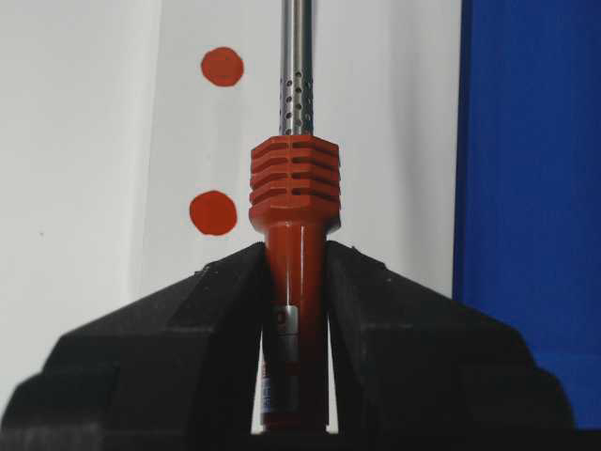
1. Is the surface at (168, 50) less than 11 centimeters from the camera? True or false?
false
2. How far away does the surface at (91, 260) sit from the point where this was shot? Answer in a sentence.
Seen from the camera, the surface at (91, 260) lies at a depth of 26.3 centimeters.
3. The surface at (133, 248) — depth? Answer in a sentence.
The surface at (133, 248) sits 26.2 centimeters from the camera.
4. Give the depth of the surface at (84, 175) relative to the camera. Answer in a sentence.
The surface at (84, 175) is at a depth of 26.4 centimeters.
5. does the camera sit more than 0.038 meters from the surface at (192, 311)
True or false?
true
